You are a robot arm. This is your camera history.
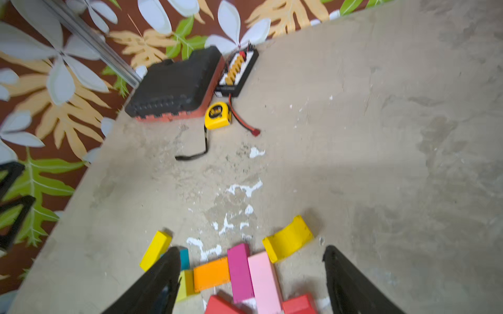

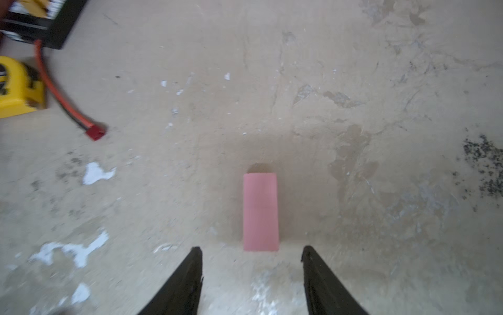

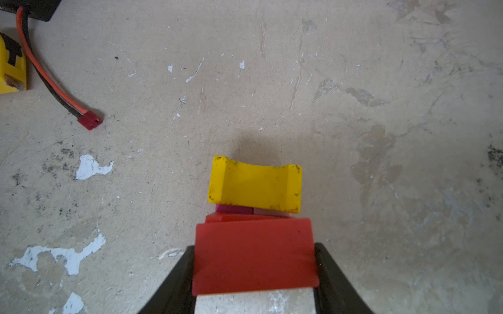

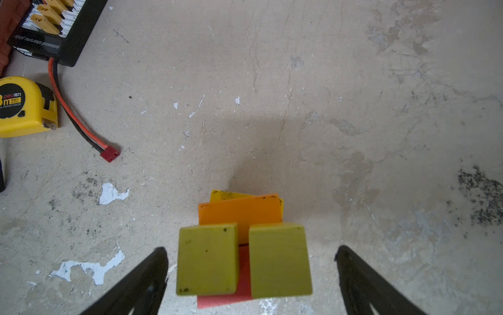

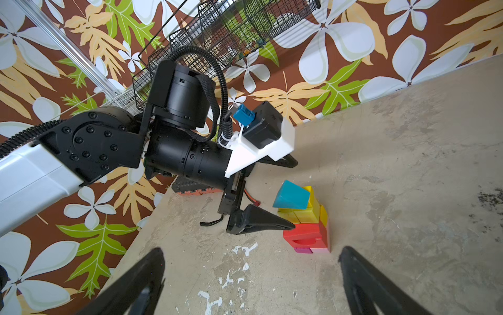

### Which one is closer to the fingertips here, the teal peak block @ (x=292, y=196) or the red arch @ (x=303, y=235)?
My pick is the teal peak block.

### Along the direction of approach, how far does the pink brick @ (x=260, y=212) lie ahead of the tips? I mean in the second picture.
Something like 51 millimeters.

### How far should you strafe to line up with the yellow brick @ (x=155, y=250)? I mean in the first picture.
Close to 159 millimeters to the left.

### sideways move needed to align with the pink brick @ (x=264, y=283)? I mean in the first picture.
Just about 18 millimeters to the right.

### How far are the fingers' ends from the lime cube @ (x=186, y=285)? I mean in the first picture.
About 204 millimeters straight-line.

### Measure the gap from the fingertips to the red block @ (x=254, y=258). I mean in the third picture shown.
About 18 millimeters straight-line.

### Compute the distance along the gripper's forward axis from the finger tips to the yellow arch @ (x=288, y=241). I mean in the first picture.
Approximately 98 millimeters.

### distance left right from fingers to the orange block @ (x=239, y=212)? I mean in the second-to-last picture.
Probably 7 millimeters to the left.

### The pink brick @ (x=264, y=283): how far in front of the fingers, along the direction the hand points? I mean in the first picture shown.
Close to 68 millimeters.

